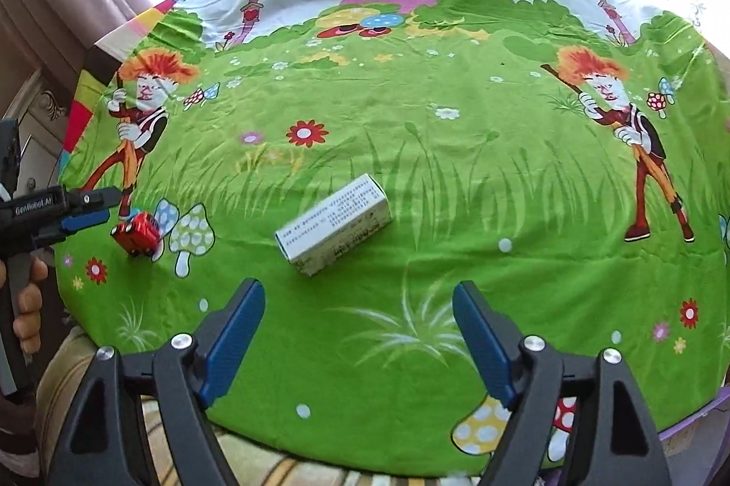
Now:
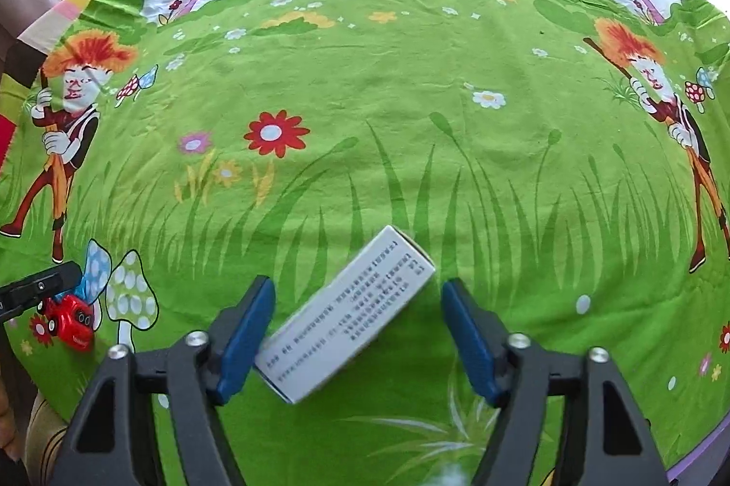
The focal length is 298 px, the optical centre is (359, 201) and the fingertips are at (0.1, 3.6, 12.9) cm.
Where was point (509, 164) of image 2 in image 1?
[454, 153]
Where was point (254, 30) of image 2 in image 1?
[294, 64]
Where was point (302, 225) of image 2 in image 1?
[319, 186]
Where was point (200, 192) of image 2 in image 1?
[254, 167]
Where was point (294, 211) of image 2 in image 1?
[315, 178]
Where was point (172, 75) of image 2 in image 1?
[232, 91]
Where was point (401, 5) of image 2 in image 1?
[398, 48]
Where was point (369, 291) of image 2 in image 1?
[347, 202]
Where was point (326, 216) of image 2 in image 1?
[334, 181]
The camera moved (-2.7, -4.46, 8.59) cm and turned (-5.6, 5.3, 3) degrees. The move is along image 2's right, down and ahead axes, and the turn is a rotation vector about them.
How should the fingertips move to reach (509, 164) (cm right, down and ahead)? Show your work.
Match in image 1: (454, 153)
Lens distortion: too large to triangulate
Depth by eye ≈ 14.1 cm
Right of the camera ≈ 7.9 cm
Down from the camera ≈ -1.9 cm
From the fingertips = (right, down, depth) - fingertips = (7.9, -1.9, 14.1) - (0.1, 3.6, 12.9) = (7.8, -5.5, 1.2) cm
Is that point where the fingertips would close? no
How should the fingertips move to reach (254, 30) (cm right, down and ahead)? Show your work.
Match in image 1: (294, 64)
Lens distortion: too large to triangulate
Depth by eye ≈ 20.8 cm
Right of the camera ≈ -8.8 cm
Down from the camera ≈ -14.4 cm
From the fingertips = (right, down, depth) - fingertips = (-8.8, -14.4, 20.8) - (0.1, 3.6, 12.9) = (-8.9, -18.0, 7.9) cm
Is that point where the fingertips would close? no
